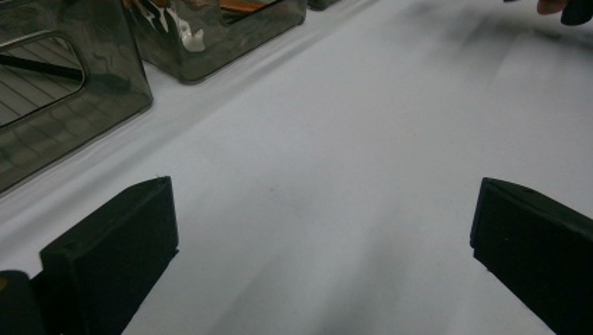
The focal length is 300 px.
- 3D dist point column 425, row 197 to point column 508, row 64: 20.0 centimeters.
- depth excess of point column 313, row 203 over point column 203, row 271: 2.8 centimeters.
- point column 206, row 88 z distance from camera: 21.3 centimeters.
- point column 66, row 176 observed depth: 15.6 centimeters.
